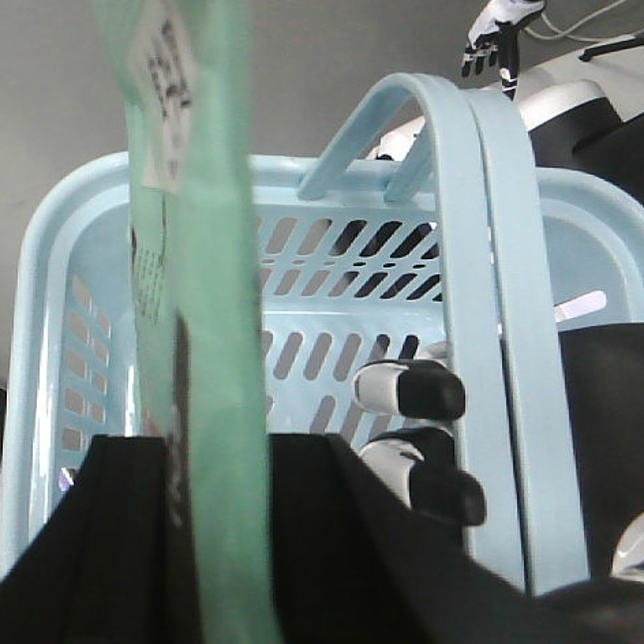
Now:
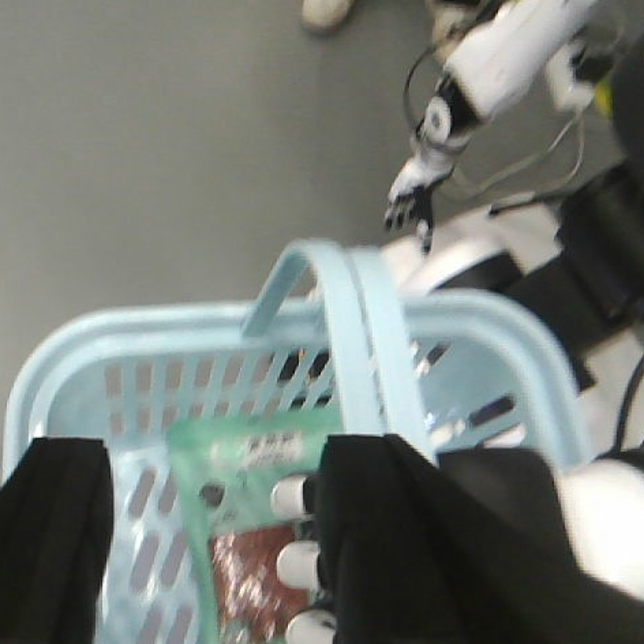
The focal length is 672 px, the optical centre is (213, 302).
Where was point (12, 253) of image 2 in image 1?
[55, 106]
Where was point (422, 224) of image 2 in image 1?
[505, 68]
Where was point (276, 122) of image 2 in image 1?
out of view
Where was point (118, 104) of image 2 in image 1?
out of view
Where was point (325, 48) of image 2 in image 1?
out of view
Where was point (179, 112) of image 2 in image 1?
out of view
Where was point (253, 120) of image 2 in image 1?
out of view
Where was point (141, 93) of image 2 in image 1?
out of view
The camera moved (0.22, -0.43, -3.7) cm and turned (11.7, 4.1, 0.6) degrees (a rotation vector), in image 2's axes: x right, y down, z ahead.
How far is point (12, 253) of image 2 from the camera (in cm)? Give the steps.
Same point in image 1: (55, 106)
Lens distortion: small
With the camera's turn undone = (55, 106) rotated by (-11.7, -4.1, -0.6) degrees = (9, 248)
Parallax in y = 248 - 253 = -5 px, too small to triangulate
Depth: about 131.9 cm
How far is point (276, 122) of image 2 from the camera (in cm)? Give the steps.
Same point in image 1: out of view, so can't triangulate
Depth: about 155.3 cm
